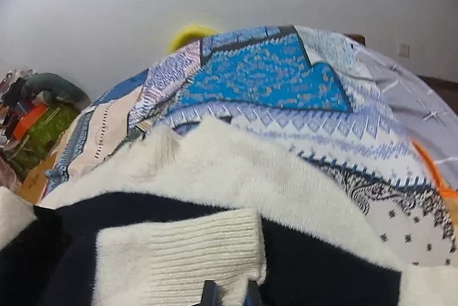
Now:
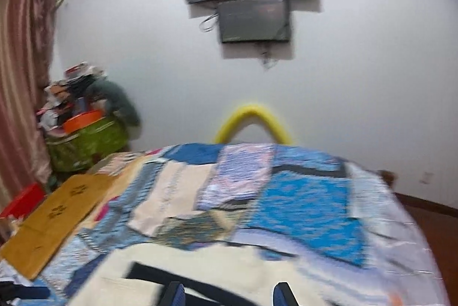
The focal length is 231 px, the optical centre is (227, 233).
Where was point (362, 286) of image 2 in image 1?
[361, 134]
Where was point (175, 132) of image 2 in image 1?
hidden
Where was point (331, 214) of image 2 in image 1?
[286, 70]
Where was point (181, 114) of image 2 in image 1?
[120, 67]
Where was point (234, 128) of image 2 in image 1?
hidden
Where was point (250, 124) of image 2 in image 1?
hidden
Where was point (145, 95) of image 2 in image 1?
[78, 68]
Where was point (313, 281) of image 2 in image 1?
[272, 139]
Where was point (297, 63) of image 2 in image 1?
out of view
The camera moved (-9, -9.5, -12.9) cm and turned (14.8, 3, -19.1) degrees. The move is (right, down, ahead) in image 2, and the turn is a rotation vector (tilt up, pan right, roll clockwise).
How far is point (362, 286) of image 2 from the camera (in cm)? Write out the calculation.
Match in image 1: (361, 134)
Lens distortion: too large to triangulate
Depth: about 35.5 cm
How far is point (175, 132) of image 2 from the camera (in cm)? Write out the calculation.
Match in image 1: hidden, so can't triangulate
Depth: about 152.0 cm
